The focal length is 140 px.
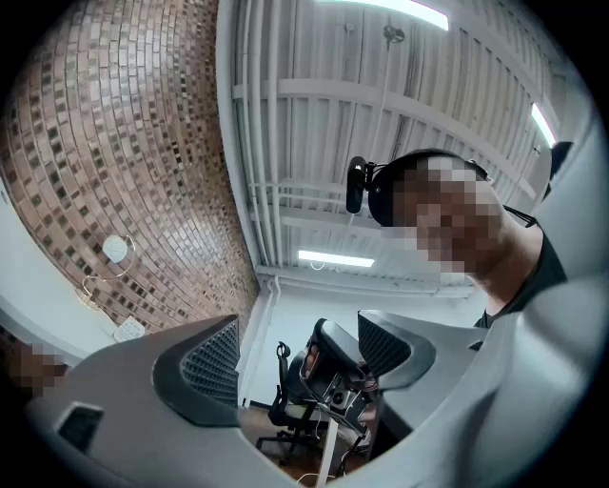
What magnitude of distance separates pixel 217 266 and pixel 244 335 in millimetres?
1887

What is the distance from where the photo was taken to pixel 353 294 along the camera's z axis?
3152 millimetres

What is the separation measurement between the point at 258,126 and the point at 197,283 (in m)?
1.694

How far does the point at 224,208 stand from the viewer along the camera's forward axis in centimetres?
152.1

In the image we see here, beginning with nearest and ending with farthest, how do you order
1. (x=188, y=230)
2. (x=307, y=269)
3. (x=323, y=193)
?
1. (x=188, y=230)
2. (x=323, y=193)
3. (x=307, y=269)

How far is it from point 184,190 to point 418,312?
477.9 centimetres

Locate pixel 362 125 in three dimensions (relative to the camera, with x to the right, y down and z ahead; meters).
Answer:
(0.730, -1.372, 1.357)

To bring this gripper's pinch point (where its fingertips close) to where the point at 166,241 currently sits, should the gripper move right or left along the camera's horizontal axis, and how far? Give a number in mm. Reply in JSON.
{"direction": "left", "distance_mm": 1000}

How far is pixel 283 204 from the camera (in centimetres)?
232.6

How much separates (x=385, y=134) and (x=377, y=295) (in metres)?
3.251

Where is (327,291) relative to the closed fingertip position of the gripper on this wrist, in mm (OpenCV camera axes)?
(623, 1107, 3079)

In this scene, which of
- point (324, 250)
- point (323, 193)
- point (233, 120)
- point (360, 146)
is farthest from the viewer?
point (324, 250)

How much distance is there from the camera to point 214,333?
0.071 metres

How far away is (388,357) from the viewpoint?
66 millimetres

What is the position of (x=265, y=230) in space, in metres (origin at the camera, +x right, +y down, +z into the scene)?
(-0.540, -0.170, 2.209)

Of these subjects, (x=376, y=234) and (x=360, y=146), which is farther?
(x=376, y=234)

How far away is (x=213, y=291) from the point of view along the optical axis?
1.513 metres

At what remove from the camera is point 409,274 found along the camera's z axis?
296.2cm

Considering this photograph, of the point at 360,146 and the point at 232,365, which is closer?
the point at 232,365

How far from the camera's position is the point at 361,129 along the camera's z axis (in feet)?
4.555

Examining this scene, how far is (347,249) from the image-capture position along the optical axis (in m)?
2.771

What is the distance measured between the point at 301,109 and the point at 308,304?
3345 millimetres

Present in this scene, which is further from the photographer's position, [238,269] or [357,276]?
[357,276]

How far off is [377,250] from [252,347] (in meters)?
2.996

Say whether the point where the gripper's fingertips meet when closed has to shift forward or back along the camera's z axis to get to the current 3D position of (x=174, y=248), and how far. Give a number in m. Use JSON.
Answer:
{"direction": "forward", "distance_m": 0.813}

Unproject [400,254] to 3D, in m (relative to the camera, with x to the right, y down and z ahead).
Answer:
(2.071, 0.290, 2.636)

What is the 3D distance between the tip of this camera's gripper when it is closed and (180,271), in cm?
137.3
